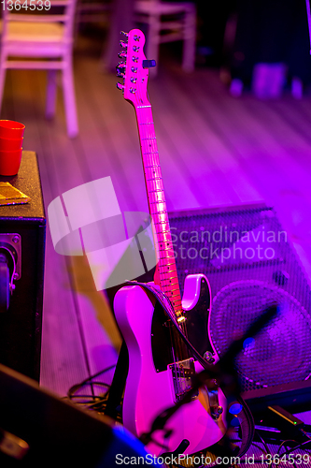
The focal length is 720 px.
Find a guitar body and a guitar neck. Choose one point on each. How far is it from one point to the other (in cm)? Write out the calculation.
Guitar body: pixel (159, 381), depth ~ 156.7 cm
Guitar neck: pixel (158, 208), depth ~ 168.0 cm
Gap in the image plane ~ 38.1 cm
Depth gap = 168.0 - 156.7 = 11.3 cm
Total distance = sqrt(gap in the image plane**2 + depth gap**2) = sqrt(38.1**2 + 11.3**2) = 39.7 cm
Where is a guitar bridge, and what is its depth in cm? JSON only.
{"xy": [182, 377], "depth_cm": 159.8}
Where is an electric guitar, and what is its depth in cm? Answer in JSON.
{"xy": [144, 314], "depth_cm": 157.4}
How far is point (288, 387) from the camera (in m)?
1.769
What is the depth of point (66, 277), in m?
2.410
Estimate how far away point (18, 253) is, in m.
1.572
